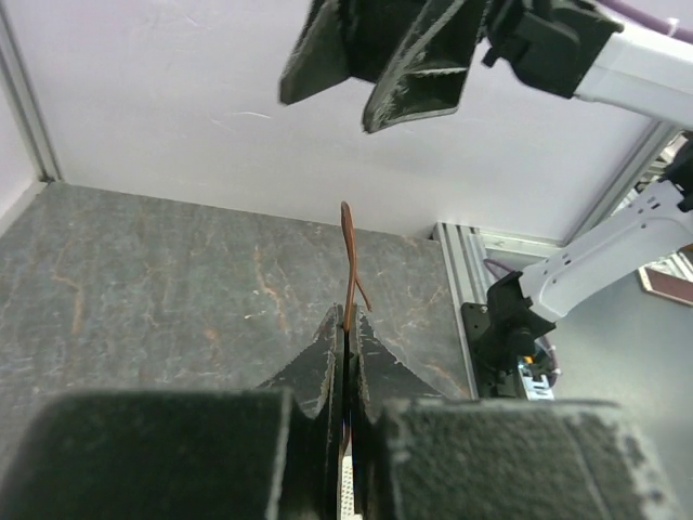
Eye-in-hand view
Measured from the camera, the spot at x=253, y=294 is 642 millimeters away.
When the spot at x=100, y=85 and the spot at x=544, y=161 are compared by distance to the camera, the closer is the spot at x=100, y=85.
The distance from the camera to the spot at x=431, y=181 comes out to 786 millimeters.
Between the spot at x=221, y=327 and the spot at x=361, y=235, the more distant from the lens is the spot at x=361, y=235.
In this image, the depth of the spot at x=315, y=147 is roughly 736 millimeters.
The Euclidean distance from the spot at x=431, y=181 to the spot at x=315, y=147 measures 221 millimeters.
